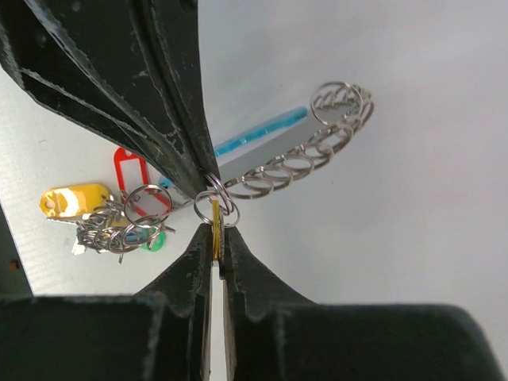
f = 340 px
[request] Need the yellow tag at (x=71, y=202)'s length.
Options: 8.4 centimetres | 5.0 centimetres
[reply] 5.0 centimetres
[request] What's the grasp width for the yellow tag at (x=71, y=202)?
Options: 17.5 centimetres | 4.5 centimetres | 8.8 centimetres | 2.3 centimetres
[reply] 2.3 centimetres
